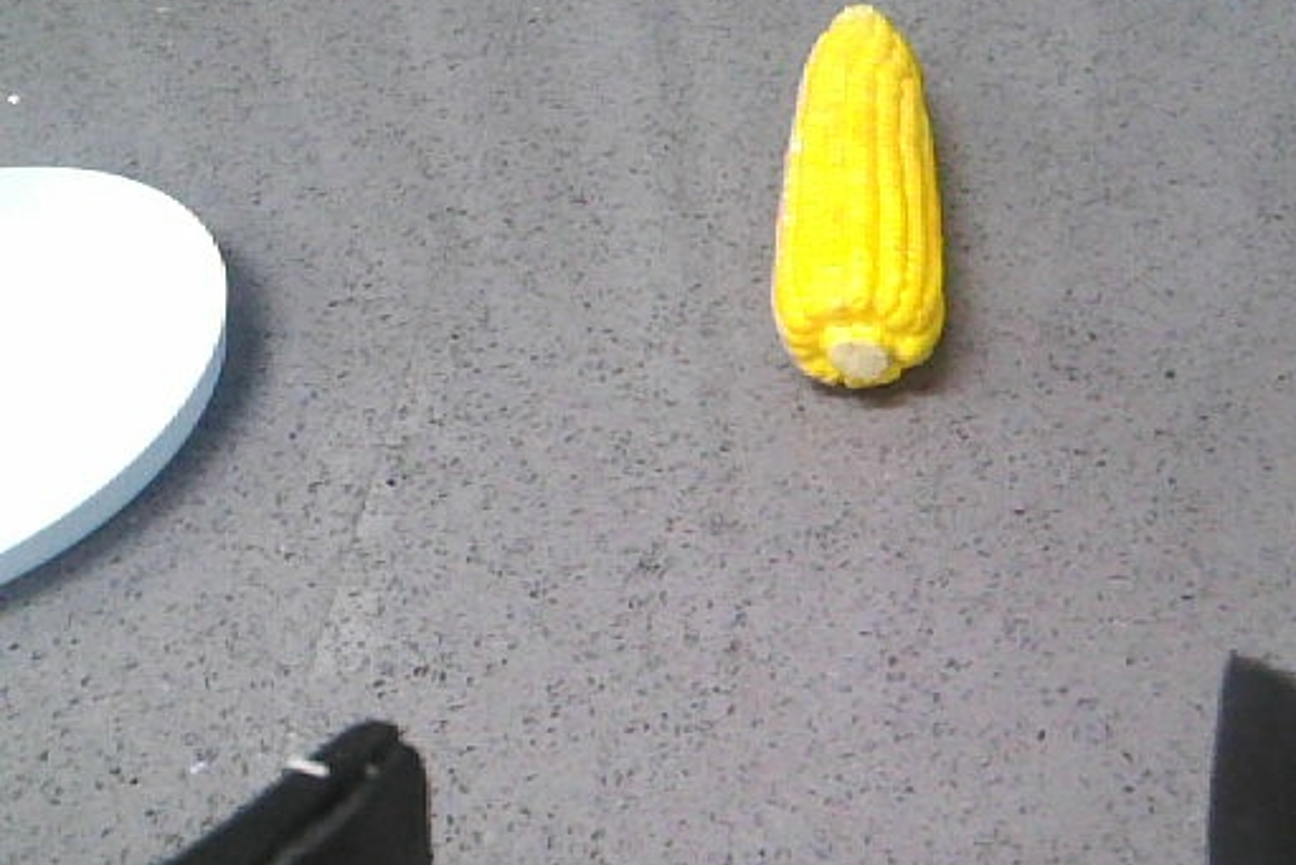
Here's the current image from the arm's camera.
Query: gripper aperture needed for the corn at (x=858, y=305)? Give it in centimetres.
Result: 5 cm.
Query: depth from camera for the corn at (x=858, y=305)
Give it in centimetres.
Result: 35 cm.
